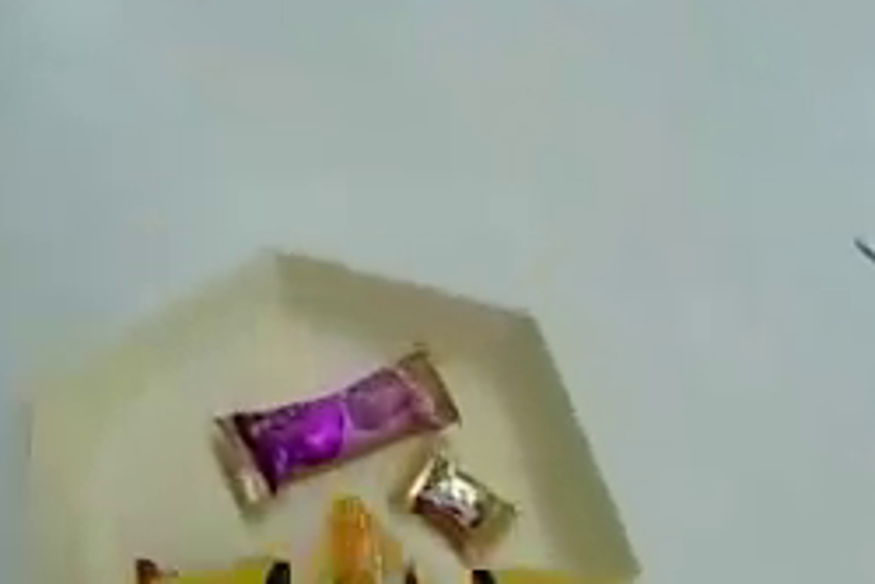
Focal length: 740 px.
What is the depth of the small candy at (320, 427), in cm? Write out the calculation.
True size ≈ 8.8 cm
Endpoints: (222, 468), (439, 379)
Size in the image = √((439 - 222)² + (468 - 379)²) = 235 px
Depth = focal length · true size / size in the image = 740 · 8.8 / 235 = 27.7 cm
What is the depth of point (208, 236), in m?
0.356
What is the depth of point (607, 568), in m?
0.219
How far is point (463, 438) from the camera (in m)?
0.272
